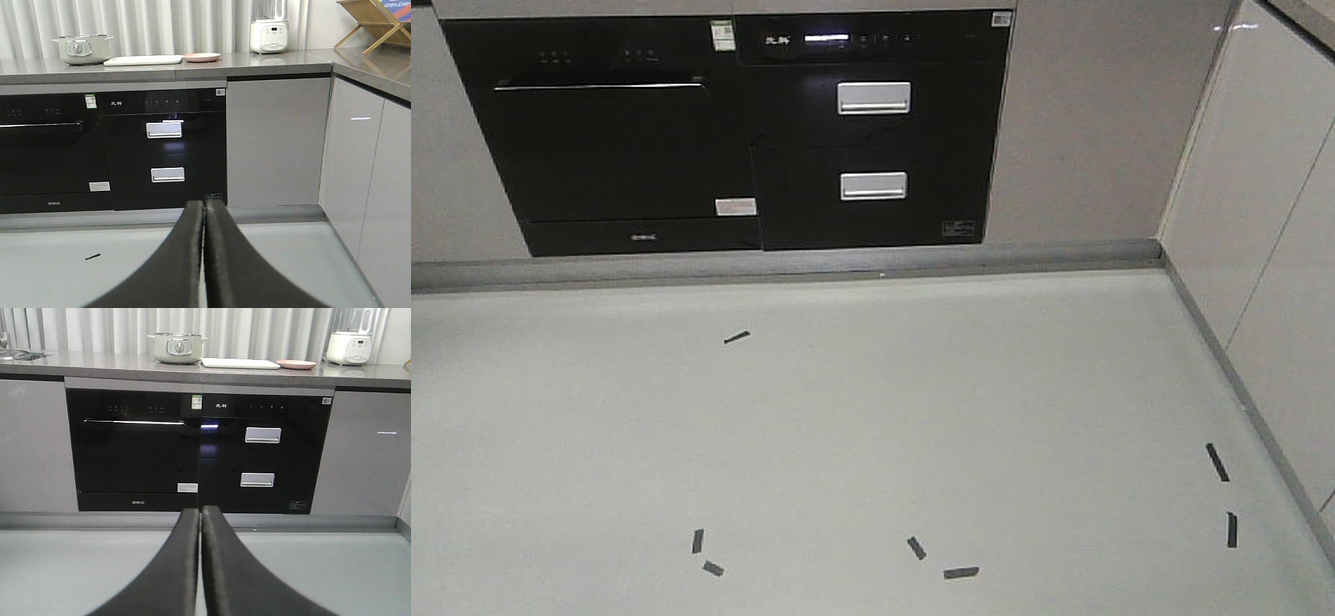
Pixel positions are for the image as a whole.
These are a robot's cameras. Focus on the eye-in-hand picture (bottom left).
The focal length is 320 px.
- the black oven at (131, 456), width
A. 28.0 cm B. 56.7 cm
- B
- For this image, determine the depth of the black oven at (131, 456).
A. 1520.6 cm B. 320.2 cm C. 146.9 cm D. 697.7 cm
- C
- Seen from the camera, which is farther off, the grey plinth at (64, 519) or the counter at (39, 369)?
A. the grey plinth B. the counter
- A
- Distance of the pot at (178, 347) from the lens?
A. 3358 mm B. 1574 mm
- B
